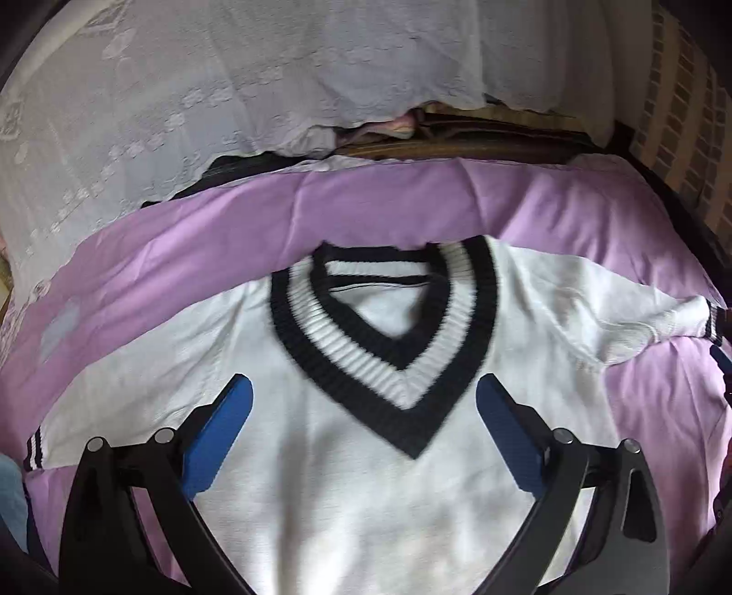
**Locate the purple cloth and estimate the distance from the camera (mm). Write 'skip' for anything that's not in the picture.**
<183, 247>, 356 millimeters

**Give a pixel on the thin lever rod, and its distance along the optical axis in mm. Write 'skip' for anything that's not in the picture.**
skip

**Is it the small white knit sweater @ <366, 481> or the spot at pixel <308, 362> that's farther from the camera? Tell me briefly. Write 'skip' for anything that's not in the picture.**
The more distant is the spot at pixel <308, 362>.

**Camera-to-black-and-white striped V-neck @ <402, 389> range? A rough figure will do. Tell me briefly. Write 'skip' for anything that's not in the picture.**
189 millimeters.

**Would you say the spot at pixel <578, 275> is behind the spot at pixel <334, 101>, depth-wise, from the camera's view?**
No.

